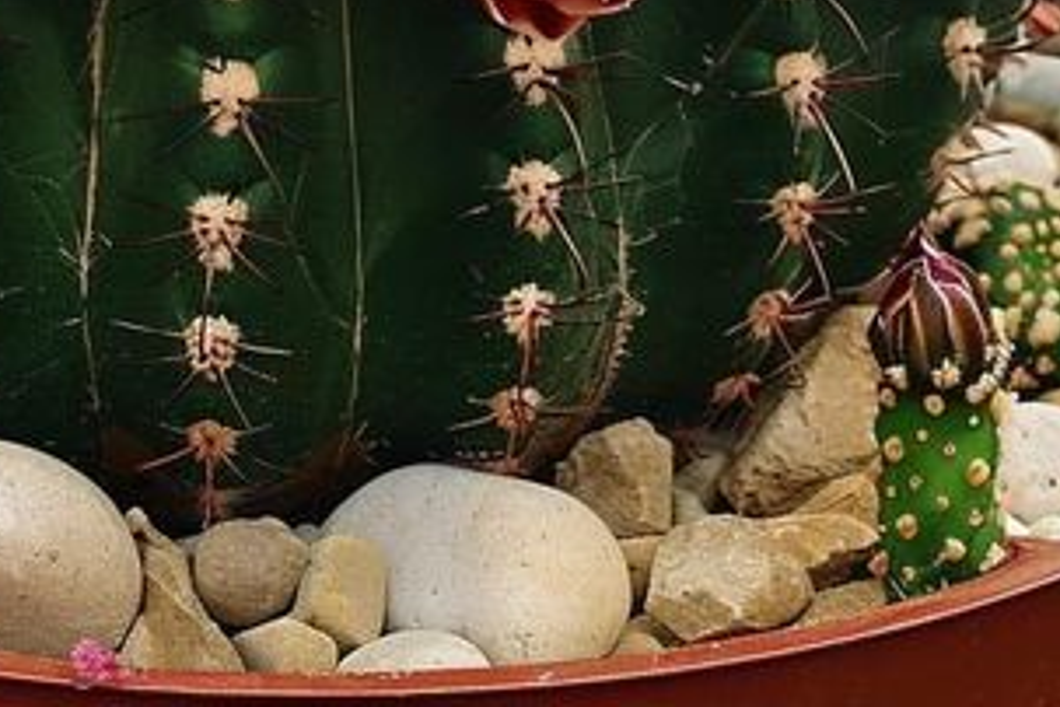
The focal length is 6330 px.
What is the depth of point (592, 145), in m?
0.817
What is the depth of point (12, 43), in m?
0.807
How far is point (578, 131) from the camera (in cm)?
81.5
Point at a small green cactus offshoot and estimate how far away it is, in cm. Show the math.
Position in the image: (935, 421)
Endpoints: (928, 236), (939, 589)
Span in pixels = sqrt((939 - 928)**2 + (589 - 236)**2) = 353 px
Actual span ~ 4.6 cm
Depth = focal length * actual span / span in pixels = 6330 * 4.6 / 353 = 82.5 cm
